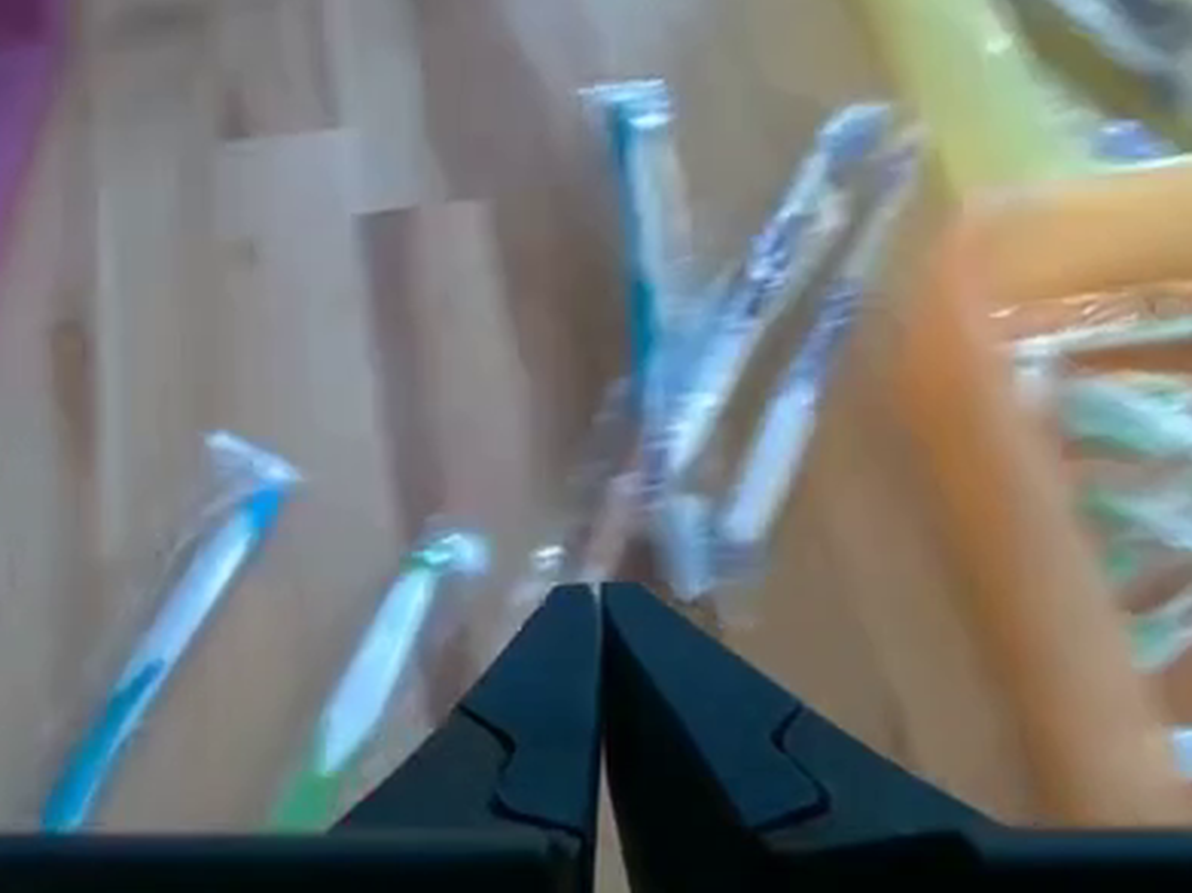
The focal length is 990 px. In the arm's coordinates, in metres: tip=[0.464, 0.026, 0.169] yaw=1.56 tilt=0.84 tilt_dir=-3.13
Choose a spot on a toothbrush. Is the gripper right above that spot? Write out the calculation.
Toothbrush: at (230, 544)
Spot straight below the gripper: (572, 815)
Error right in the picture ≈ -0.099 m
Error up in the picture ≈ 0.074 m
Picture right, in the arm's axes = (cos(yaw), sin(yaw)) = (cos(1.56), sin(1.56)) = (0.011, 1.000)
Picture up, in the arm's axes = (-sin(yaw), cos(yaw)) = (-1.000, 0.011)
Move = error right · picture right + error up · picture up = -0.099 · (0.011, 1.000) + 0.074 · (-1.000, 0.011) = (-0.075, -0.098) m
Target = tip + move = (0.464, 0.026) + (-0.075, -0.098) = (0.389, -0.072) m
Distance to move = √((-0.075)² + (-0.098)²) = 0.123 m
Lined up (within 0.02 m)? 0.123 ≥ 0.02, so no
